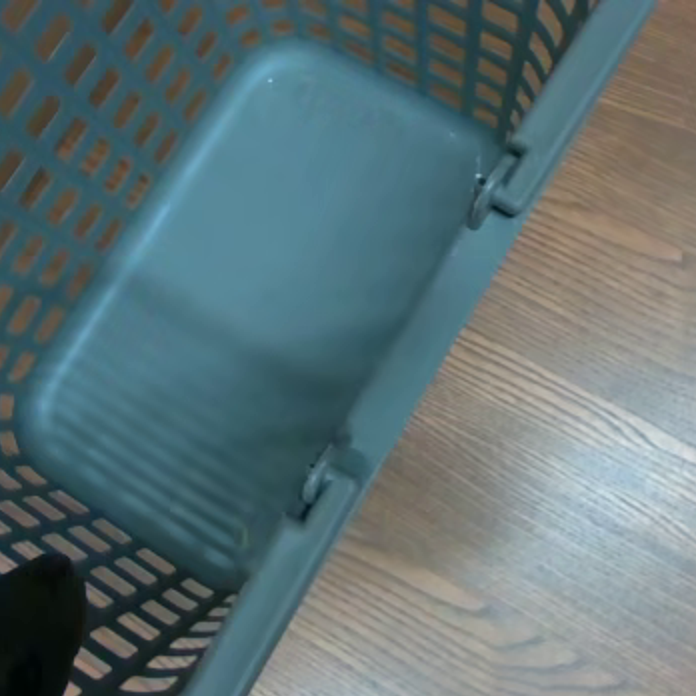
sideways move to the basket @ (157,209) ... Left by 8in.
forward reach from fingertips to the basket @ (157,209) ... 16in.
